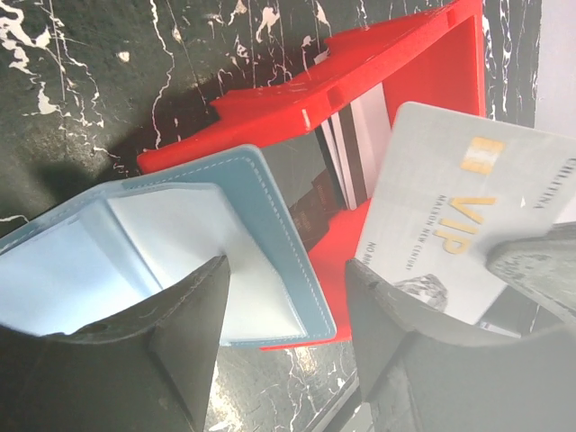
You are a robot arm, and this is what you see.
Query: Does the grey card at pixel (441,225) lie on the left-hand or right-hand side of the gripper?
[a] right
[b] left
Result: [a]
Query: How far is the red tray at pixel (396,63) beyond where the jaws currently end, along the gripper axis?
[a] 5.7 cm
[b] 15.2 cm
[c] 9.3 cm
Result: [a]
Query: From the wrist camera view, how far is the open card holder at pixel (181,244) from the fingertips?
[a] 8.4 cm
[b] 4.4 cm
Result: [b]
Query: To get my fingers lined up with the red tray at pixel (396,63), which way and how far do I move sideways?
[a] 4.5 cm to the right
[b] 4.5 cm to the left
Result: [a]
